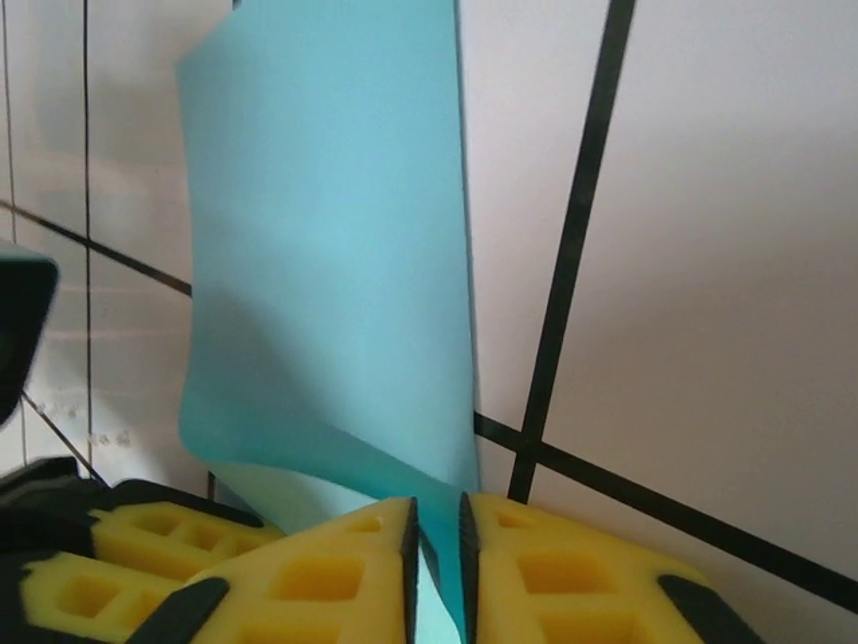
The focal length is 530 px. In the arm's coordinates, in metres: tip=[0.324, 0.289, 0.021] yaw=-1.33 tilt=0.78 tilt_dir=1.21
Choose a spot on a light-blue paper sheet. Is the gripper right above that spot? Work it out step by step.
Light-blue paper sheet: at (331, 368)
Going straight down, the gripper lands at: (468, 508)
Gap right in the picture ~ -0.037 m
Gap up in the picture ~ 0.025 m
Picture right, in the arm's axes = (cos(yaw), sin(yaw)) = (cos(-1.33), sin(-1.33)) = (0.238, -0.971)
Picture up, in the arm's axes = (-sin(yaw), cos(yaw)) = (0.971, 0.238)
Move = gap right * picture right + gap up * picture up = -0.037 * (0.238, -0.971) + 0.025 * (0.971, 0.238) = (0.015, 0.042) m
Target = tip + move = (0.324, 0.289) + (0.015, 0.042) = (0.339, 0.331) m
Distance to move = sqrt(0.015**2 + 0.042**2) = 0.045 m
Lined up (within 0.02 m)? 0.045 >= 0.02, so no
